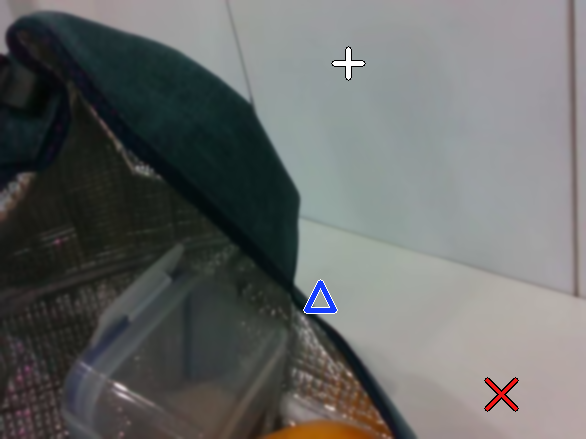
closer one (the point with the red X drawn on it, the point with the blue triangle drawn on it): The point with the red X drawn on it
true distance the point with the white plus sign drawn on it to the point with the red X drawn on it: 303 millimeters
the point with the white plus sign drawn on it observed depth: 501 millimeters
